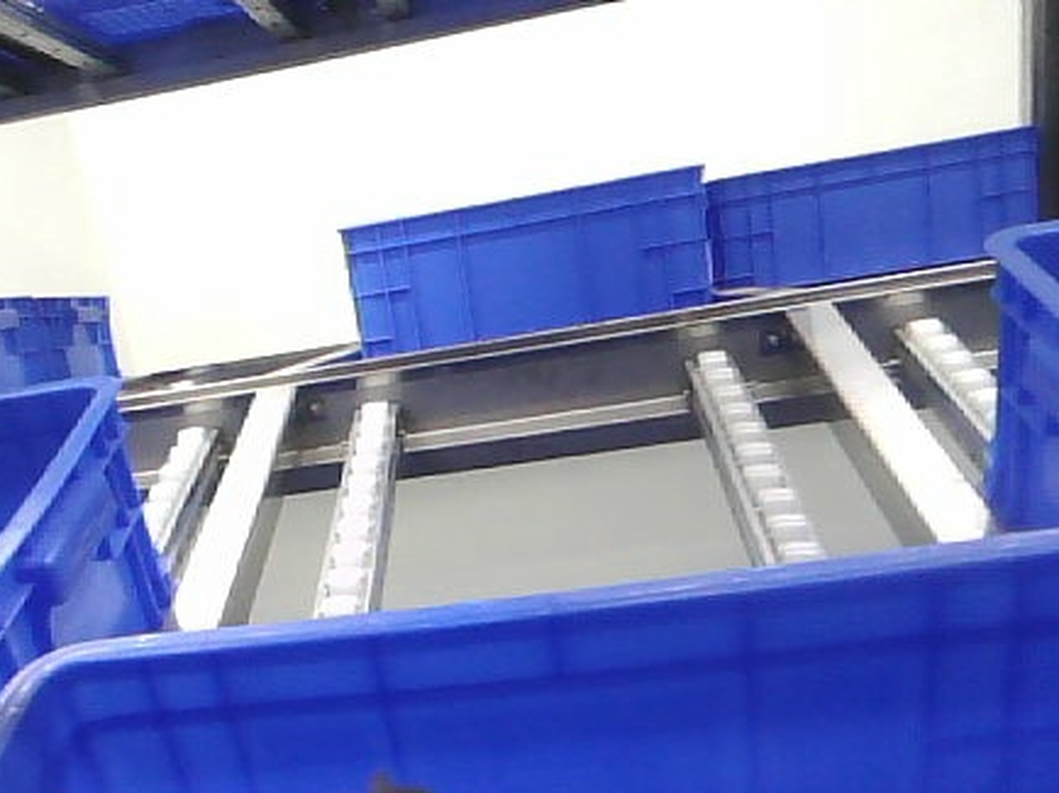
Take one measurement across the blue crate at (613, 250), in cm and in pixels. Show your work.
Physical size: about 38.8 cm
Edge pixels: (354, 292), (706, 234)
Size in the image = sqrt((706 - 354)^2 + (292 - 234)^2) = 357 px
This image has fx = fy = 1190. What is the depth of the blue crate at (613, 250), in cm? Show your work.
Depth = focal length * physical size / size in the image = 1190 * 38.8 / 357 = 129.3 cm
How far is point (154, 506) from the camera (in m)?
0.967
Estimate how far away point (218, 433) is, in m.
1.090
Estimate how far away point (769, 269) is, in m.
1.561
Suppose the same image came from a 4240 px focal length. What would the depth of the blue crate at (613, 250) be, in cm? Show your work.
Depth = focal length * physical size / size in the image = 4240 * 38.8 / 357 = 460.8 cm
